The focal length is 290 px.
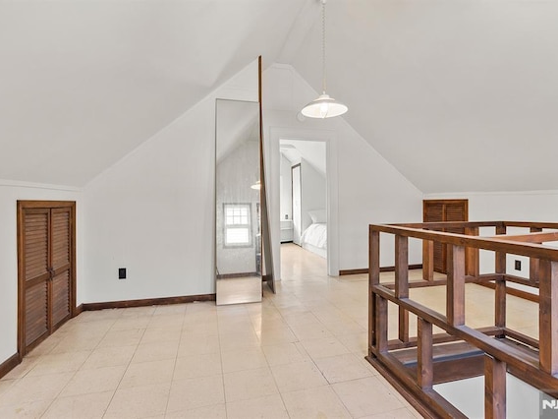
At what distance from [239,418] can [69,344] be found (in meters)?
1.73

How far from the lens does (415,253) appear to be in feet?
15.5

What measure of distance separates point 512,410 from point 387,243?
2.79 metres

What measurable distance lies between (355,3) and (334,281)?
11.0 ft

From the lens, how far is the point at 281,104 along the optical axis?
4.31m

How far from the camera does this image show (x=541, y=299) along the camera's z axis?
1054mm

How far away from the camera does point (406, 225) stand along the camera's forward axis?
7.40ft

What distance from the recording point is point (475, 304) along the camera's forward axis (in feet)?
10.4

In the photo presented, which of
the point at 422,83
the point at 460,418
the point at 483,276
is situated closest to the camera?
the point at 460,418

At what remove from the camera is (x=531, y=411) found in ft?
6.24

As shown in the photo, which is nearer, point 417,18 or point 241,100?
point 417,18

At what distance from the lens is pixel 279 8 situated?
281cm

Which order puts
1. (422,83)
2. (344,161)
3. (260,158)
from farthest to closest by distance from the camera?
(344,161) > (260,158) > (422,83)

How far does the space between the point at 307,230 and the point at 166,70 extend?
5.14m

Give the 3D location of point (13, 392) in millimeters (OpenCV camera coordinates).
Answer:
(-1602, 1108, 1796)

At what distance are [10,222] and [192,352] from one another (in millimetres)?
1568

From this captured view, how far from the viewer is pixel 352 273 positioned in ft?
14.8

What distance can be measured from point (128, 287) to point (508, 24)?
4.12 meters

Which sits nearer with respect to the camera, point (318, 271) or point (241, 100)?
point (241, 100)

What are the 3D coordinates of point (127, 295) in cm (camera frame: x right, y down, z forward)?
(-167, 95, 324)

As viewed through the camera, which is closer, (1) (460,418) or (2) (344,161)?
(1) (460,418)

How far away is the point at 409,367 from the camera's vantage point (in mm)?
1900

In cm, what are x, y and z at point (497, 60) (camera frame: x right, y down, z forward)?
(172, -117, 221)
